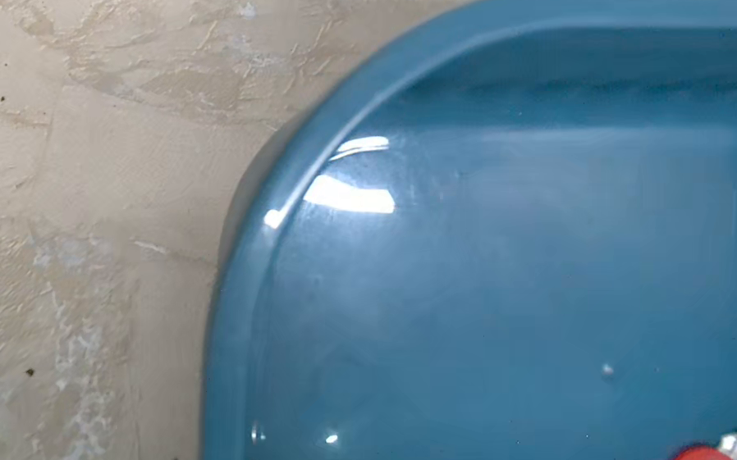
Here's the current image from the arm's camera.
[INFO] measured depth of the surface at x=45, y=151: 183 millimetres
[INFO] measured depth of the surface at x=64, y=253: 173 millimetres
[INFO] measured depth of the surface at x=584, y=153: 153 millimetres
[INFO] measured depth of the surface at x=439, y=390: 150 millimetres
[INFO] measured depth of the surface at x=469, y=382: 153 millimetres
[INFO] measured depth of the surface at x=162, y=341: 174 millimetres
